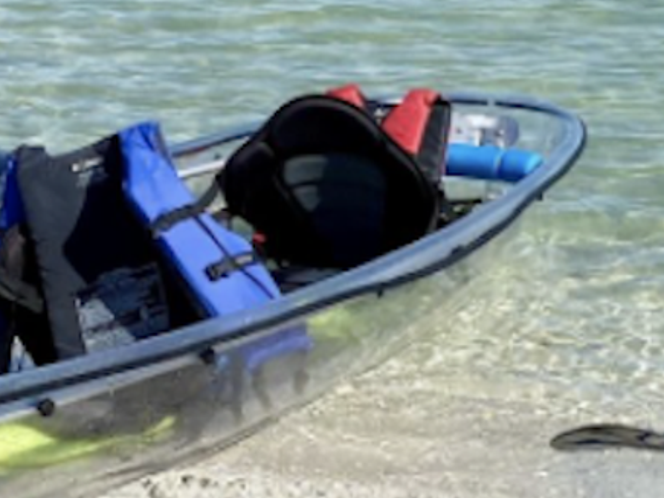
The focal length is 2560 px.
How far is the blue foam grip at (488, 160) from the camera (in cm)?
864.1
